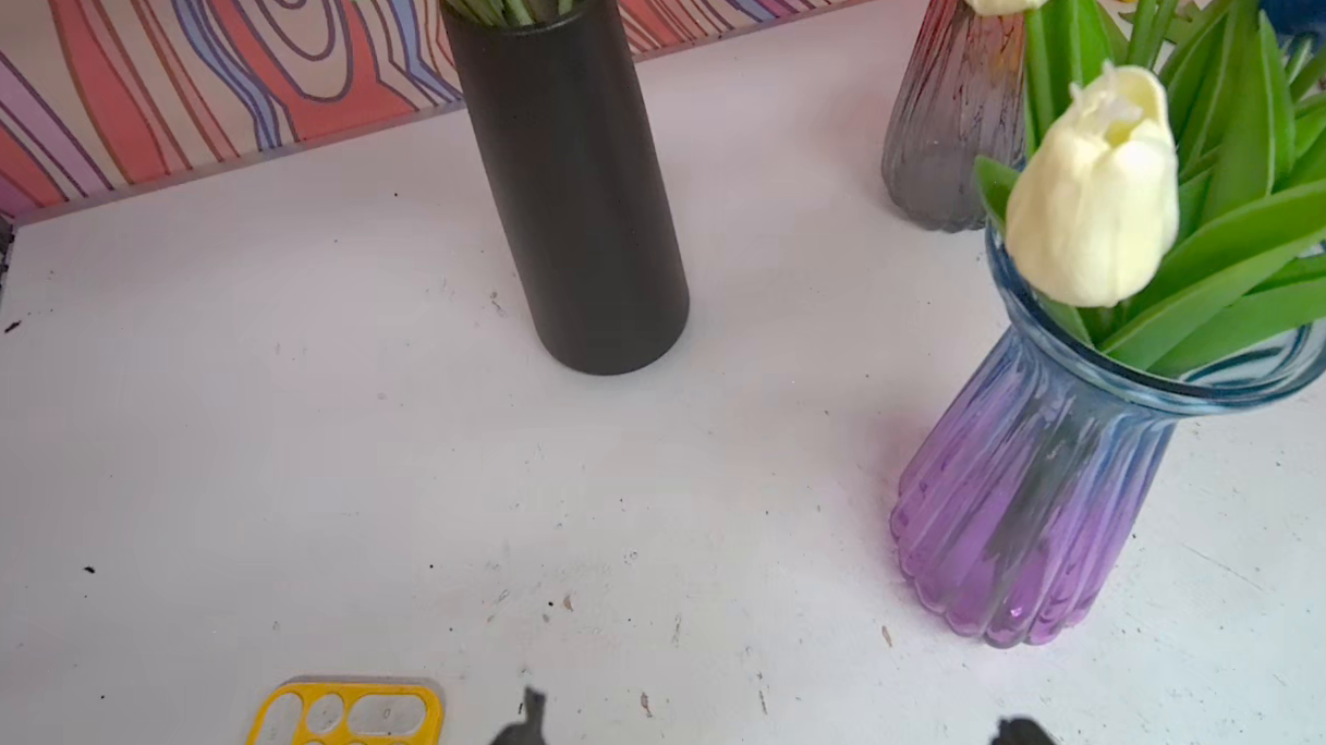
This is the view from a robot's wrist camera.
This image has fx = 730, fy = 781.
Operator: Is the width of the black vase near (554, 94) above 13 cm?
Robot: No.
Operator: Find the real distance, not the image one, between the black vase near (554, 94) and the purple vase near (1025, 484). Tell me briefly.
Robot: Straight line: 24.0 cm.
